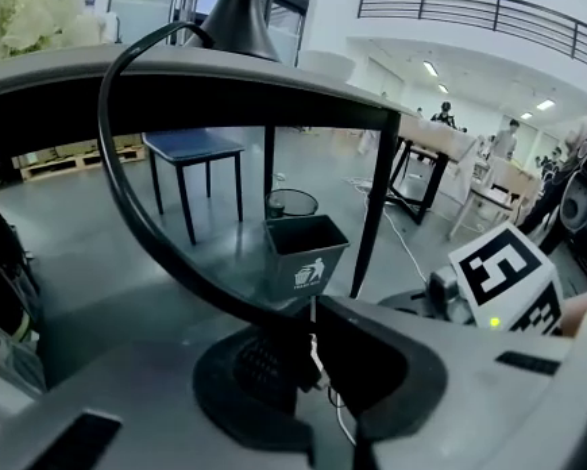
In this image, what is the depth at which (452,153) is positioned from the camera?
3.146 feet

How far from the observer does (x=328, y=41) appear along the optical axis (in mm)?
2996

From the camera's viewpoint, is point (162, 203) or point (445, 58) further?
point (445, 58)

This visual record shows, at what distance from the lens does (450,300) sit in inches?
5.67

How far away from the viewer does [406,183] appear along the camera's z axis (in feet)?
7.05

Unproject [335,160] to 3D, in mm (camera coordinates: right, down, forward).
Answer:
(521, -927, 2385)

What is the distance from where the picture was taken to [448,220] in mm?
1571

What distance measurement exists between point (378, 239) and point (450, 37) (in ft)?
14.05

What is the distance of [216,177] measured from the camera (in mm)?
1499

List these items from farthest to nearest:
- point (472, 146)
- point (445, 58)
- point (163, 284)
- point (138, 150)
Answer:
point (445, 58) > point (138, 150) > point (472, 146) > point (163, 284)

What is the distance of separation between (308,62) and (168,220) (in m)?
1.08

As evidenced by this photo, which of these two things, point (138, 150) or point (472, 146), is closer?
point (472, 146)

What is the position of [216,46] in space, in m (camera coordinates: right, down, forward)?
(-0.056, -0.126, 0.100)

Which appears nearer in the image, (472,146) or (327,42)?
(472,146)

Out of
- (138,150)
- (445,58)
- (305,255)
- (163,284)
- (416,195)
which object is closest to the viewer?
(305,255)

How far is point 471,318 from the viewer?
122 millimetres

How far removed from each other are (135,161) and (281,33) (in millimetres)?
3577

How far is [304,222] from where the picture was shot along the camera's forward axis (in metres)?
0.76

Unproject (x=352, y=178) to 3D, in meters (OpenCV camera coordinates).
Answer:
(0.602, -0.558, 1.953)

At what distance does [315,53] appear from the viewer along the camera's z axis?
222mm

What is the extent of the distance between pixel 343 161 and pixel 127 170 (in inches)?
89.66

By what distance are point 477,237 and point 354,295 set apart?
4.818 ft

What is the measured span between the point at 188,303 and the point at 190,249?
286 mm
